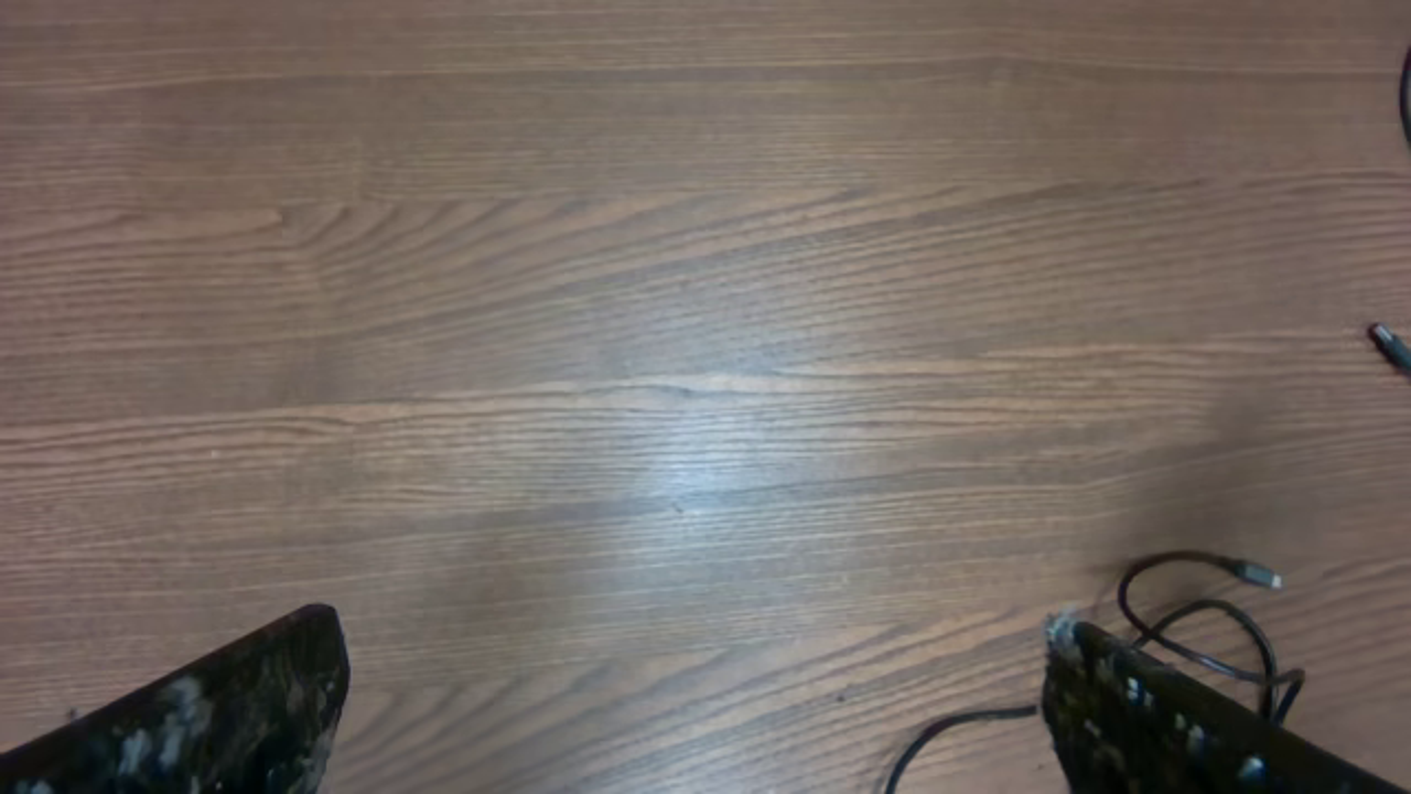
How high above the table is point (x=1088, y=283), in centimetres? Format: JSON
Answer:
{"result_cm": 0.0}
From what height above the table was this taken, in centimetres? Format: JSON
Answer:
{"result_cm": 43.1}
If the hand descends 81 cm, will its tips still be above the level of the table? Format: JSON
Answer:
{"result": false}
